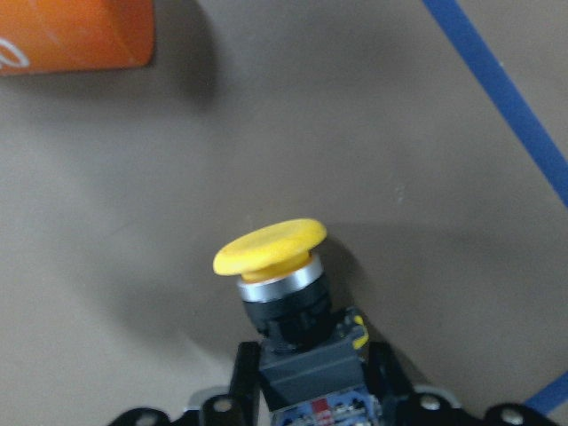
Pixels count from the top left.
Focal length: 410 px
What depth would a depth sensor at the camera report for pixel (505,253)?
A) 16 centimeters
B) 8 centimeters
A) 16 centimeters
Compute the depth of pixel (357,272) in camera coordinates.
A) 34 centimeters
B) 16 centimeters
B) 16 centimeters
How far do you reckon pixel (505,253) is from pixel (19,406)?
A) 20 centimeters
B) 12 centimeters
A) 20 centimeters
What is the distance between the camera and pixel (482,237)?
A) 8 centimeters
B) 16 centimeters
B) 16 centimeters
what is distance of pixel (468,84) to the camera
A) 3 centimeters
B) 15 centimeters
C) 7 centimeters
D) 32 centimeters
B) 15 centimeters
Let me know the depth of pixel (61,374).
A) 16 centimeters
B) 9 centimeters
A) 16 centimeters
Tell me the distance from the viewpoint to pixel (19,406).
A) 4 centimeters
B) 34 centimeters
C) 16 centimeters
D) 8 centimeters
C) 16 centimeters
